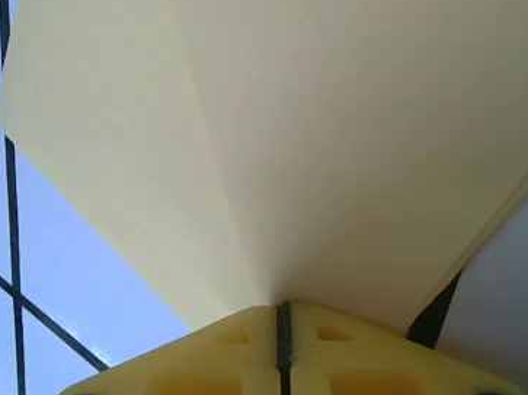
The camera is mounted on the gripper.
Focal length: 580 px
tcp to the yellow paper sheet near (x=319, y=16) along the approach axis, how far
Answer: 7 millimeters
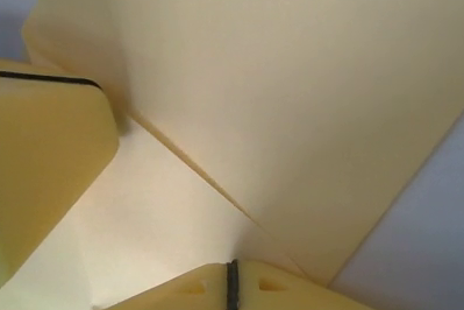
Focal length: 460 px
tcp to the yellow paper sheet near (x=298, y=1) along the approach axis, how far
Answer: 11 millimeters
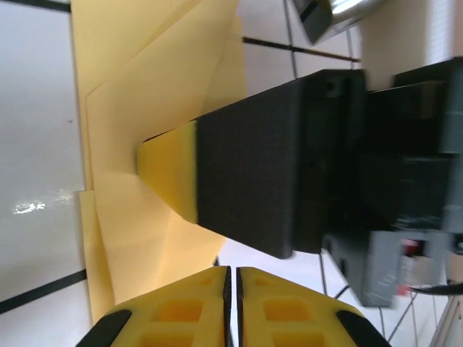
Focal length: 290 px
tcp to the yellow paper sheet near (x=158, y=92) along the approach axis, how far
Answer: 65 millimeters
